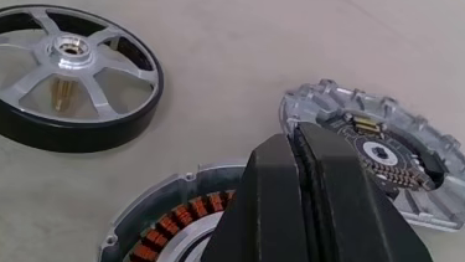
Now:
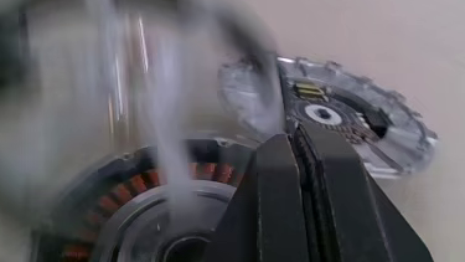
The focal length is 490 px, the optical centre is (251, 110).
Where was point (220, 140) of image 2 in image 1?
hidden
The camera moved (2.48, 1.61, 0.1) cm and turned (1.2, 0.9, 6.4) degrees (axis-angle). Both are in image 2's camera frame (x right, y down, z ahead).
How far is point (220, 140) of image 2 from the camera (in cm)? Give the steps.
In image 1: hidden, so can't triangulate
Estimated depth ≈ 15.5 cm
